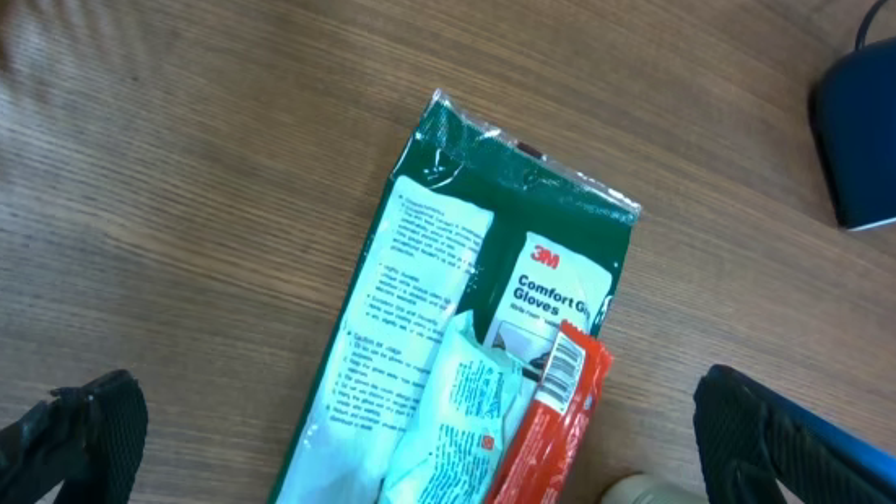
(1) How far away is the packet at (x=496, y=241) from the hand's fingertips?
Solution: 172 millimeters
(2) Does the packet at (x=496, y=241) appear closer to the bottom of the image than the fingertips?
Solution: no
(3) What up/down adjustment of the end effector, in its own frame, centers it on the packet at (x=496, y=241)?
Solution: 55 millimeters down
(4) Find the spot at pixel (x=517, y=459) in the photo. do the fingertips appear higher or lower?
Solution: higher
